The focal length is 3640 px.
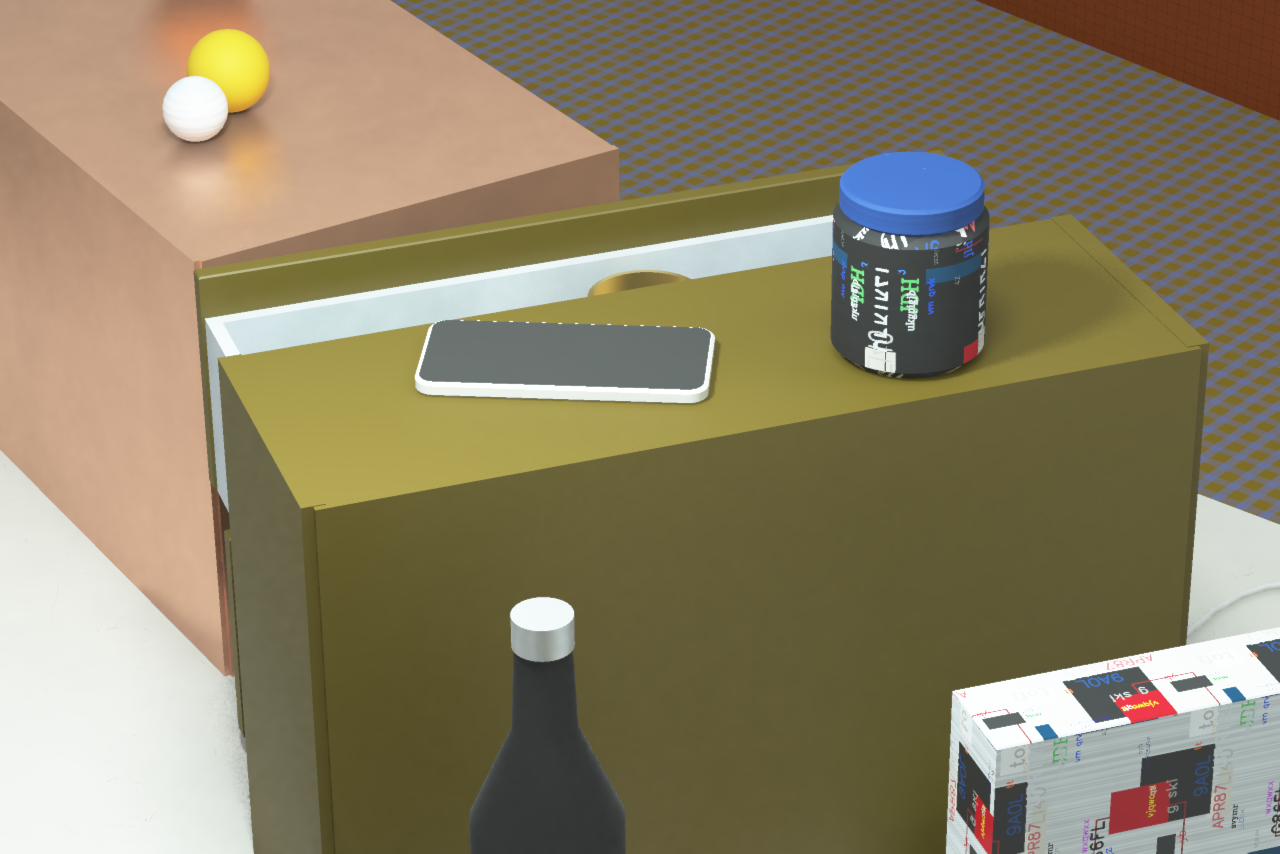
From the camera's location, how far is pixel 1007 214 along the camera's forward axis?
194.71 inches

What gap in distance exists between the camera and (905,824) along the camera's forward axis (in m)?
1.986

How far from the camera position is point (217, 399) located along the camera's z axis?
2.039 m

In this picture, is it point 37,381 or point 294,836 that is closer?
point 294,836

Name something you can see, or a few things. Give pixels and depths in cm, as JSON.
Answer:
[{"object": "jar", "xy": [909, 265], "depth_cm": 184.1}, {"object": "phone", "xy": [566, 362], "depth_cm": 188.0}]

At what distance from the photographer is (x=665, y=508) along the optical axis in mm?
1835

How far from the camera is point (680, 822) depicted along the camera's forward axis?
76.05 inches

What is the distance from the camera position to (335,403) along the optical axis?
1.860 m

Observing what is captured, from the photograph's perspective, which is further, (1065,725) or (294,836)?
(294,836)

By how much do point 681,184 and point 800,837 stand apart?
3.124 m

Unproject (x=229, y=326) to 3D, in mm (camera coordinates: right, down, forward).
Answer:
(-229, -56, 2031)

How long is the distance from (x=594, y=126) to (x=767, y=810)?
3.327 metres

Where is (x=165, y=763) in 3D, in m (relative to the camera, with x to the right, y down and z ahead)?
(-0.279, 0.198, 2.138)

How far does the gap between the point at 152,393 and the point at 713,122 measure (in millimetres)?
3079

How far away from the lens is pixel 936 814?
1.990m

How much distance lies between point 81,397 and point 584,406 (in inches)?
21.84

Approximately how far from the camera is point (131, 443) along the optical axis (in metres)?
2.249

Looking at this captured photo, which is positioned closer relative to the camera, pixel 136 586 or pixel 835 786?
pixel 835 786
